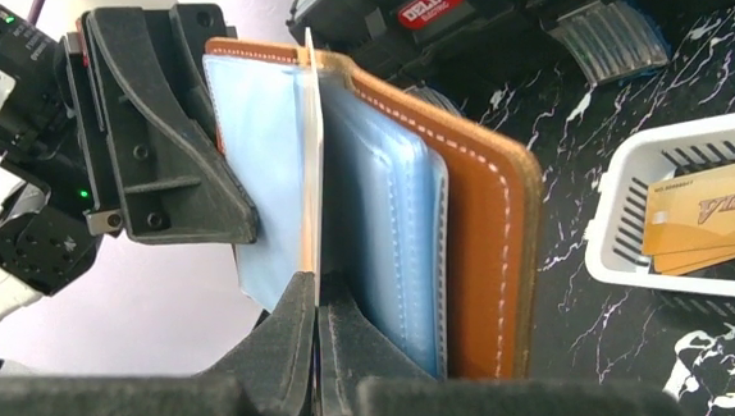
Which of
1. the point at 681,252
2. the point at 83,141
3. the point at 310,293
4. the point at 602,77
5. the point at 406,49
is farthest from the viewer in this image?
the point at 406,49

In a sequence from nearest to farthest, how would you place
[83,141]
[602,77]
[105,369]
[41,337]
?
[83,141] < [602,77] < [41,337] < [105,369]

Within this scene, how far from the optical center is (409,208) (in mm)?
97

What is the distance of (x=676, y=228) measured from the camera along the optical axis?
0.362 m

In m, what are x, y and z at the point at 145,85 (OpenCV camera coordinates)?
(-0.090, -0.050, 0.217)

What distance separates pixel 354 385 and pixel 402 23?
19.68 inches

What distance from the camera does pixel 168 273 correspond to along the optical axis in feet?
2.580

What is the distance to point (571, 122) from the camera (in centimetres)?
49.8

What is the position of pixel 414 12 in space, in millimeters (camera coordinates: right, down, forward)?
(42, -179, 512)

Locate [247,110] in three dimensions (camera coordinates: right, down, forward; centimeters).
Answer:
(-3.7, -3.0, 16.8)

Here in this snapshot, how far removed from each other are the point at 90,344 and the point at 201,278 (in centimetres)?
18.3

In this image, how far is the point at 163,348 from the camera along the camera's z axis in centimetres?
81.1

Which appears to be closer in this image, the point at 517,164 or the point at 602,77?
the point at 517,164

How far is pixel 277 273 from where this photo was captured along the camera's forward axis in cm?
18.7

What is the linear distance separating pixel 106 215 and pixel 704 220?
33.8cm

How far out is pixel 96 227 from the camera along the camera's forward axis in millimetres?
236

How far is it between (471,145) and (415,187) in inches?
0.47

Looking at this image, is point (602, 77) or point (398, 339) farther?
point (602, 77)

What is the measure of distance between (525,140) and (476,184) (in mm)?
465

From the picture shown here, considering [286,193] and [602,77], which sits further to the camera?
[602,77]

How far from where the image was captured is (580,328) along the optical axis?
40.2 centimetres

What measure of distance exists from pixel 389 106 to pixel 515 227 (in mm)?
34

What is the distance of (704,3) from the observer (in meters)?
0.419
